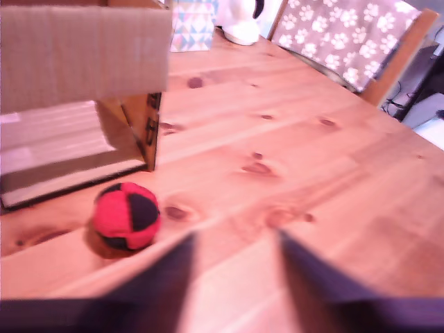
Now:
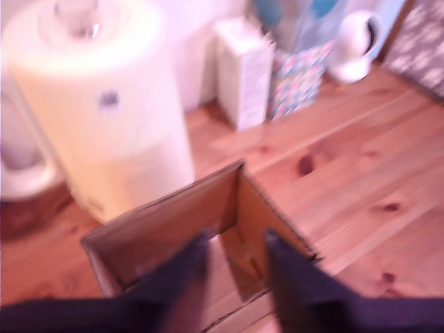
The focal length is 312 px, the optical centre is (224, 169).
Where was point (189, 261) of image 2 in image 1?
on the gripper
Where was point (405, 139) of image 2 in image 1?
[283, 82]
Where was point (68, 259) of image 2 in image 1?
out of view
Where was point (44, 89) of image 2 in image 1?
out of view
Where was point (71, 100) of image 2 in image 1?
out of view
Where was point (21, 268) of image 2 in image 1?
out of view
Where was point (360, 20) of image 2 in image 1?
out of view
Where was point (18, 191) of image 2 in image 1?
out of view
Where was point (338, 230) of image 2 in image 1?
[218, 123]
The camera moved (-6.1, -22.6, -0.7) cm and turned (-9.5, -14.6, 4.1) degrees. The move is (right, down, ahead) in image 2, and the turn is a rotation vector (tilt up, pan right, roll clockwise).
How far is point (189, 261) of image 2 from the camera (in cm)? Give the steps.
Match in image 1: it moves with the camera, so can't triangulate
Depth: about 9.9 cm
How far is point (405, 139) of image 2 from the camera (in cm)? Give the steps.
Match in image 1: (283, 82)
Lens distortion: small
With the camera's turn undone = (283, 82) rotated by (9.5, 14.6, -4.1) degrees = (369, 4)
Disparity in y = 4 - 139 = -135 px
Pixels from centre = 4 - 169 = -165 px
Depth = (focal length * move down - pixels from centre * move ahead) / disparity = (312 * (-22.6) - (-165) * (-0.7)) / (-135) = (-7051.2 - 115.5) / (-135) = -7166.7 / (-135) = 53.1 cm
